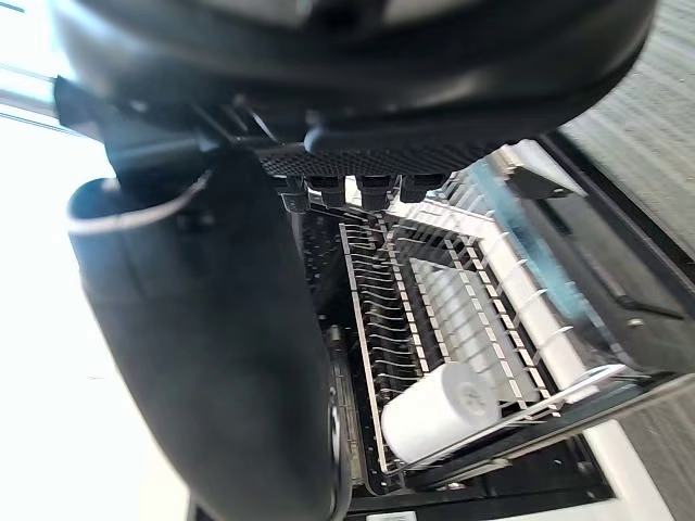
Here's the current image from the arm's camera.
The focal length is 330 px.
Question: Depth reading at the spot at (453,258)? Tell me briefly.
Answer: Somewhere near 736 mm.

Question: Need depth of the spot at (635,154) from the camera. Tell me briefly.
Answer: Roughly 668 mm from the viewpoint.

Question: Can you tell how far the spot at (365,278) is from the camera? Tell me briefly.
Answer: The depth is 595 mm.

